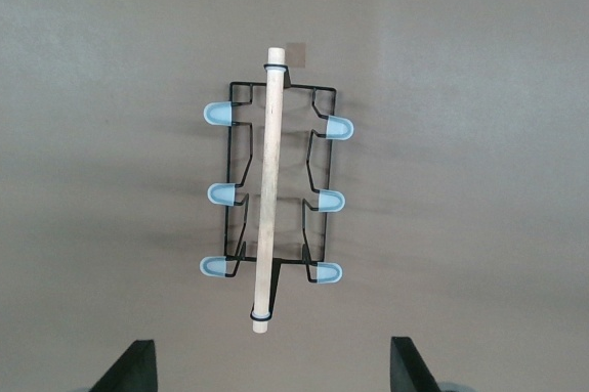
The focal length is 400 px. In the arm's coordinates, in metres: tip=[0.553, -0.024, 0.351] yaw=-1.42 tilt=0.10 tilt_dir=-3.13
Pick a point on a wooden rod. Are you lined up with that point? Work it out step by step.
Wooden rod: at (268, 185)
Where the gripper would land: (296, 192)
Error right in the picture ~ -0.018 m
Error up in the picture ~ 0.038 m
Picture right, in the arm's axes = (cos(yaw), sin(yaw)) = (cos(-1.42), sin(-1.42)) = (0.150, -0.989)
Picture up, in the arm's axes = (-sin(yaw), cos(yaw)) = (0.989, 0.150)
Move = error right * picture right + error up * picture up = -0.018 * (0.150, -0.989) + 0.038 * (0.989, 0.150) = (0.035, 0.024) m
Goal = tip + move = (0.553, -0.024) + (0.035, 0.024) = (0.588, 0.000) m
Length of the move = sqrt(0.035**2 + 0.024**2) = 0.042 m
Lined up (within 0.02 m)? 0.042 >= 0.02, so no
